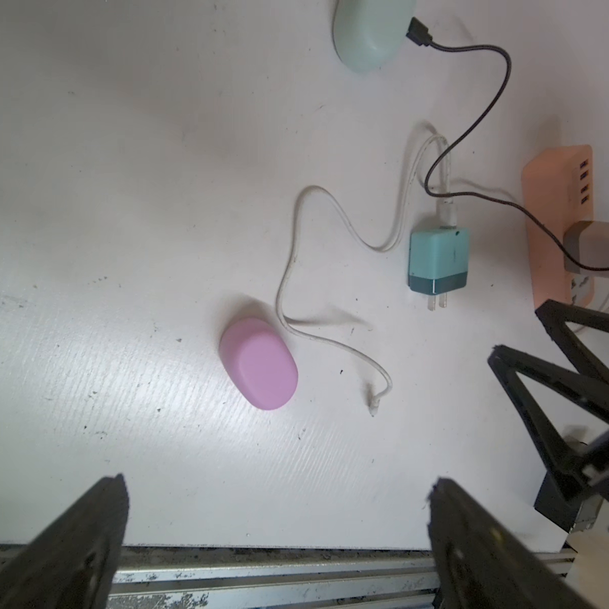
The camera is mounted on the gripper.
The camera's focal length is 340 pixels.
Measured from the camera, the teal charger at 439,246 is 9.9 inches away.
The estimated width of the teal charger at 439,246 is 1.7 inches.
